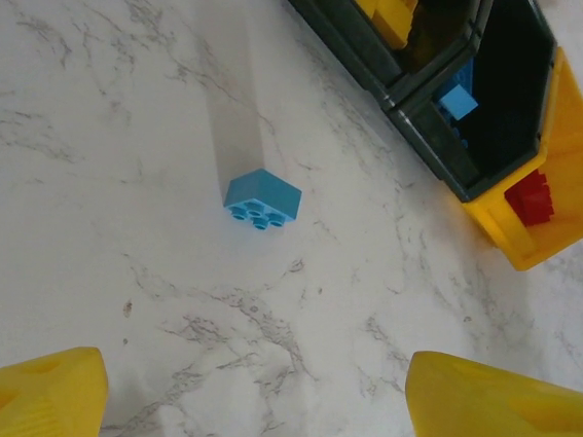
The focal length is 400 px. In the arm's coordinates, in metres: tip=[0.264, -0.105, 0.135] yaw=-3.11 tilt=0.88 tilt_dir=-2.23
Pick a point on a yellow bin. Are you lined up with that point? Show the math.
Yellow bin: pixel (511, 242)
Spot straight below the gripper: (101, 329)
Offset right in the image ≈ 0.368 m
Offset up in the image ≈ 0.069 m
Image right, in the arm's axes = (cos(yaw), sin(yaw)) = (cos(-3.11), sin(-3.11)) = (-1.000, -0.032)
Image up, in the arm's axes = (-sin(yaw), cos(yaw)) = (0.032, -1.000)
Move = offset right × image right + offset up × image up = 0.368 × (-1.000, -0.032) + 0.069 × (0.032, -1.000) = (-0.366, -0.081) m
Goal = tip + move = (0.264, -0.105) + (-0.366, -0.081) = (-0.102, -0.186) m
Length of the move = √((-0.366)² + (-0.081)²) = 0.375 m
Lined up (within 0.02 m)? 0.375 ≥ 0.02, so no
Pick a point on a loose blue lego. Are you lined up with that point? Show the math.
Loose blue lego: pixel (263, 197)
Spot straight below the gripper: (101, 329)
Offset right in the image ≈ 0.073 m
Offset up in the image ≈ 0.071 m
Image right, in the arm's axes = (cos(yaw), sin(yaw)) = (cos(-3.11), sin(-3.11)) = (-1.000, -0.032)
Image up, in the arm's axes = (-sin(yaw), cos(yaw)) = (0.032, -1.000)
Move = offset right × image right + offset up × image up = 0.073 × (-1.000, -0.032) + 0.071 × (0.032, -1.000) = (-0.071, -0.073) m
Goal = tip + move = (0.264, -0.105) + (-0.071, -0.073) = (0.193, -0.178) m
Length of the move = √((-0.071)² + (-0.073)²) = 0.102 m
Lined up (within 0.02 m)? 0.102 ≥ 0.02, so no
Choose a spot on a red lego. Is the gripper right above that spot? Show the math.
Red lego: pixel (532, 197)
Spot straight below the gripper: (101, 329)
Offset right in the image ≈ 0.387 m
Offset up in the image ≈ 0.113 m
Image right, in the arm's axes = (cos(yaw), sin(yaw)) = (cos(-3.11), sin(-3.11)) = (-1.000, -0.032)
Image up, in the arm's axes = (-sin(yaw), cos(yaw)) = (0.032, -1.000)
Move = offset right × image right + offset up × image up = 0.387 × (-1.000, -0.032) + 0.113 × (0.032, -1.000) = (-0.383, -0.125) m
Goal = tip + move = (0.264, -0.105) + (-0.383, -0.125) = (-0.119, -0.230) m
Length of the move = √((-0.383)² + (-0.125)²) = 0.403 m
Lined up (within 0.02 m)? 0.403 ≥ 0.02, so no
